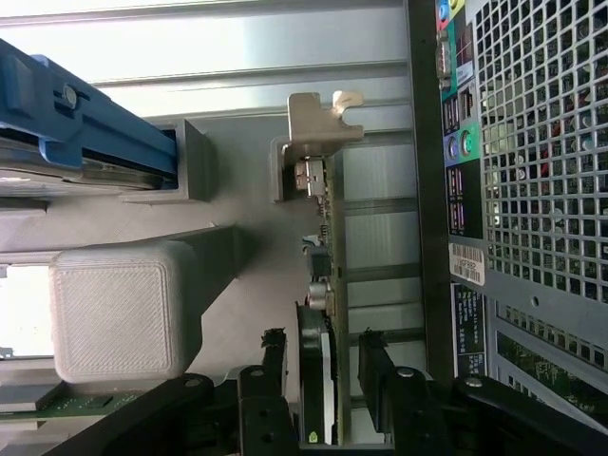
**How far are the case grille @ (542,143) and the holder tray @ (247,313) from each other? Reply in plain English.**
Straight-line distance, the case grille @ (542,143) to the holder tray @ (247,313): 166 millimeters.

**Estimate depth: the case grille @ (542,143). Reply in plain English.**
The case grille @ (542,143) is at a depth of 125 millimeters.

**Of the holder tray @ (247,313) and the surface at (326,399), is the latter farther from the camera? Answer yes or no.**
No.

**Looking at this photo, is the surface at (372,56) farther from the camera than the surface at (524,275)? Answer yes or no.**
Yes.

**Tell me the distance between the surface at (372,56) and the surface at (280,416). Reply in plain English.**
Between the surface at (372,56) and the surface at (280,416), the distance is 201 millimeters.

